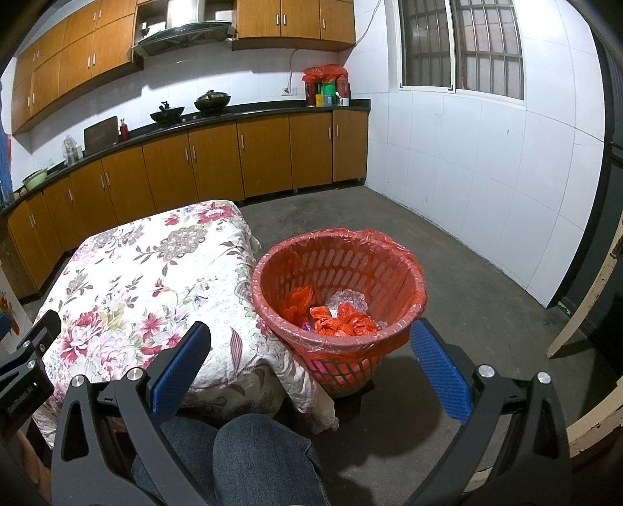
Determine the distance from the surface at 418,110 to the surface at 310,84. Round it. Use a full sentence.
Between the surface at 418,110 and the surface at 310,84, the distance is 1.2 metres.
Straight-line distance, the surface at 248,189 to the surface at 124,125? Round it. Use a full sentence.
A straight line from the surface at 248,189 to the surface at 124,125 would be 1.4 metres long.
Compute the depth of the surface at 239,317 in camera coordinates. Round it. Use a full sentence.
The surface at 239,317 is at a depth of 0.3 metres.
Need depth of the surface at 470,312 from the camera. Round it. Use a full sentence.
The surface at 470,312 lies at roughly 0.9 metres from the camera.
